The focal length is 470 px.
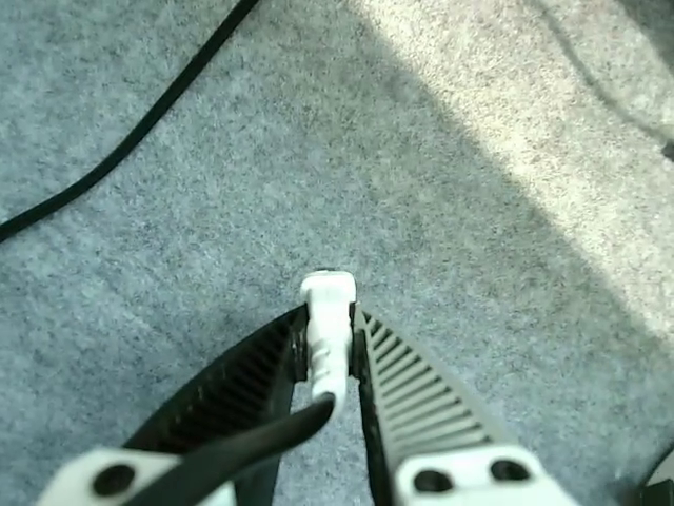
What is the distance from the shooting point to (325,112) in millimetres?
157

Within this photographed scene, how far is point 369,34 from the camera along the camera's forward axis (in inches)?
6.08

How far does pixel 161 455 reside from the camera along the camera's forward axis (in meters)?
0.078

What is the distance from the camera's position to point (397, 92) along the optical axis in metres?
0.158

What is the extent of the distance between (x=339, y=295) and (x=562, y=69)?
0.362 ft

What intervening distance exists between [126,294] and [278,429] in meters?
0.101

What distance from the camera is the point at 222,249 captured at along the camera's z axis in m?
0.161

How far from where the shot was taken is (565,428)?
183mm

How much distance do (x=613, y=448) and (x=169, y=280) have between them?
0.181 metres

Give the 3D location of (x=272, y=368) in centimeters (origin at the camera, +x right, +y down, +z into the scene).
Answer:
(-1.5, 2.5, 10.6)

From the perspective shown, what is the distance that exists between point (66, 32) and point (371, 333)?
0.132 meters

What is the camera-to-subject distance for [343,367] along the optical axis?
0.116 m

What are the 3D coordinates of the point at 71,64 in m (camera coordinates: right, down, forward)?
(-0.084, -0.059, 0.150)

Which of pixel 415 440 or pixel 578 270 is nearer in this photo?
pixel 415 440

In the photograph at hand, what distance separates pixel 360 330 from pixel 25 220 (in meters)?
0.121

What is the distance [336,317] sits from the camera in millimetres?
126

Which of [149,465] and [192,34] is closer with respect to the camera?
[149,465]

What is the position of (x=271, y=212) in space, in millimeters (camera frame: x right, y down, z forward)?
(-22, -14, 160)

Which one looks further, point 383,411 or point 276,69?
point 276,69

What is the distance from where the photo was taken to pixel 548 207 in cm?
16.9

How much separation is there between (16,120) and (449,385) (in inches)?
6.06
